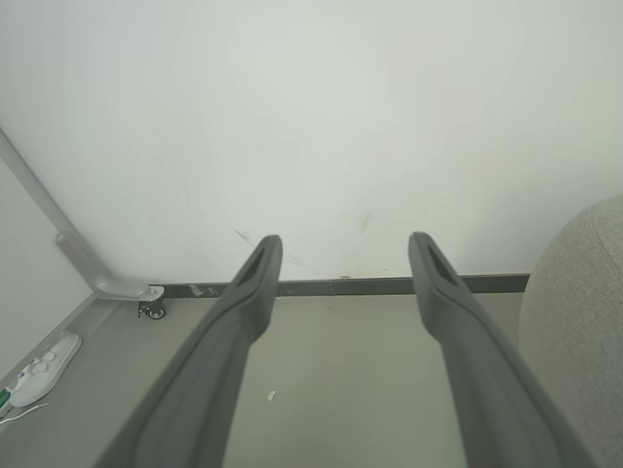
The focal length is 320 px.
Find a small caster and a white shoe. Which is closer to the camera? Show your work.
Small caster: at (154, 311), depth: about 78.2 cm
White shoe: at (40, 374), depth: about 67.7 cm
Compare the depths: 67.7 < 78.2
Answer: white shoe
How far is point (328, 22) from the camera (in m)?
0.410
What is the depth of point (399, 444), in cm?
45.5
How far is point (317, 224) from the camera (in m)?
0.614
